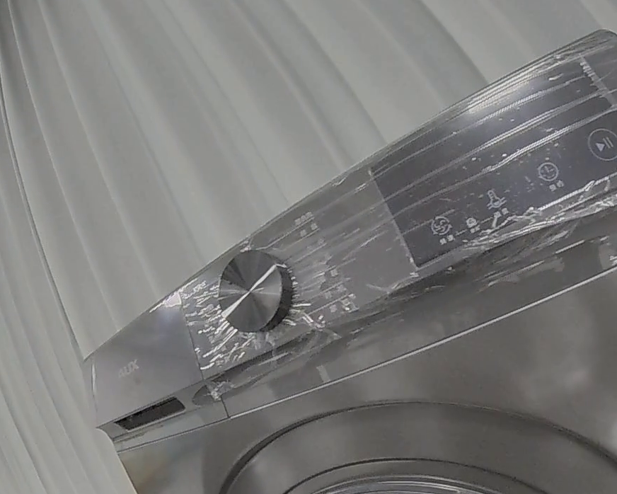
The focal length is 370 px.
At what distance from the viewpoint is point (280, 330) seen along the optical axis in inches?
10.20

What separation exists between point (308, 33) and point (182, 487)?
2.736 ft

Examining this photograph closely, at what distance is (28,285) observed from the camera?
3.753ft

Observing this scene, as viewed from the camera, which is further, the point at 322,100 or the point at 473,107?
the point at 322,100

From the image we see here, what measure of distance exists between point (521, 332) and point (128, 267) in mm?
921

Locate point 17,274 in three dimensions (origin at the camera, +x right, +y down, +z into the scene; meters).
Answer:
(-1.141, 0.048, 1.190)

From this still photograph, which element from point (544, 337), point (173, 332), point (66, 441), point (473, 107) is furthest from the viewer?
point (66, 441)

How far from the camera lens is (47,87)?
108.5cm

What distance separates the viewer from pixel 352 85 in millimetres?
706

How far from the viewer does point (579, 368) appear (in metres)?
0.19

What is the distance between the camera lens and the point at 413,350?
229mm

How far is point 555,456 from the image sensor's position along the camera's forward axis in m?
0.19

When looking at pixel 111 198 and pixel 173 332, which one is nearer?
pixel 173 332

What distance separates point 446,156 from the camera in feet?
0.75

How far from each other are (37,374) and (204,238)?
3.346 feet

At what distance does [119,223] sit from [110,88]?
416mm

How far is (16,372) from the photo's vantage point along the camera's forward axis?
1.25 metres

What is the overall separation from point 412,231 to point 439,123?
72 mm

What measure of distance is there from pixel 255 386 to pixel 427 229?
17.3cm

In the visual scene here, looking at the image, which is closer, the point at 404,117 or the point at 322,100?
the point at 404,117

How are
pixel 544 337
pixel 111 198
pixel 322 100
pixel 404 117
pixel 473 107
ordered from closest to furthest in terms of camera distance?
1. pixel 544 337
2. pixel 473 107
3. pixel 404 117
4. pixel 322 100
5. pixel 111 198

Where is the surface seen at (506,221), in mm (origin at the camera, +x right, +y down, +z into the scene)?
(111, -18, 203)

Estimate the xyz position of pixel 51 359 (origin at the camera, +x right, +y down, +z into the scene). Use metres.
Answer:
(-0.936, 0.368, 1.092)
